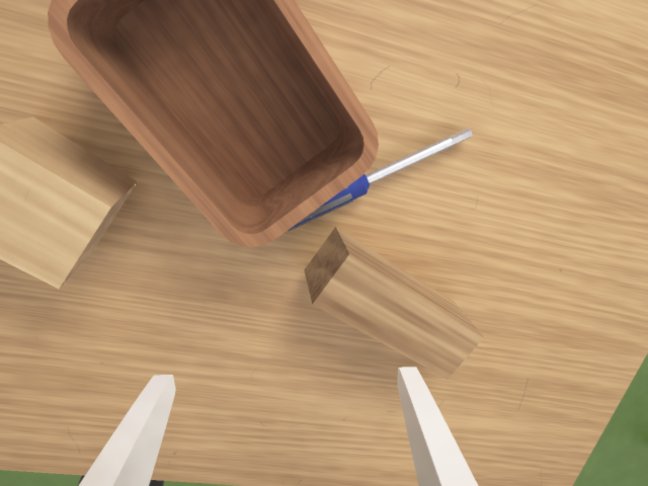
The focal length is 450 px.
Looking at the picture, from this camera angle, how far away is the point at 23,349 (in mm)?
225

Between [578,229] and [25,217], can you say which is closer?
[25,217]

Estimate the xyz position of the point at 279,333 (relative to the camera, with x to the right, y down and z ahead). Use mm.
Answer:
(-24, 48, 242)

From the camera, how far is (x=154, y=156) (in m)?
0.15

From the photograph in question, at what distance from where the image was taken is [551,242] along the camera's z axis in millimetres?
245

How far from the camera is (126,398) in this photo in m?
0.24

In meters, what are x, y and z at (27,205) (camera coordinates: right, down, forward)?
(-0.106, -0.014, 0.162)

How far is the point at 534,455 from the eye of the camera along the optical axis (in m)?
0.30

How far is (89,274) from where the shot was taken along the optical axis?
216mm

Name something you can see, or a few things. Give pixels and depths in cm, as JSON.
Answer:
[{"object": "block", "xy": [53, 199], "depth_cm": 16.2}, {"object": "bin", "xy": [225, 102], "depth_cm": 19.4}, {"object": "screwdriver", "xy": [383, 173], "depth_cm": 20.9}]

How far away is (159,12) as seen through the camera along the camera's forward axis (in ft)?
0.58

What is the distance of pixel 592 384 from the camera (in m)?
0.29

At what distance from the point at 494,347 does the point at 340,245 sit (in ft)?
0.41

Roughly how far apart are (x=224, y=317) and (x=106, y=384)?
2.86 inches

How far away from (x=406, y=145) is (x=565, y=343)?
0.16 metres

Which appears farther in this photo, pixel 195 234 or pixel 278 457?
pixel 278 457

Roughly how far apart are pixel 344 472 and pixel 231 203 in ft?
0.65

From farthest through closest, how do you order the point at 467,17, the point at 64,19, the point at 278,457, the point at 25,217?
the point at 278,457 → the point at 467,17 → the point at 25,217 → the point at 64,19
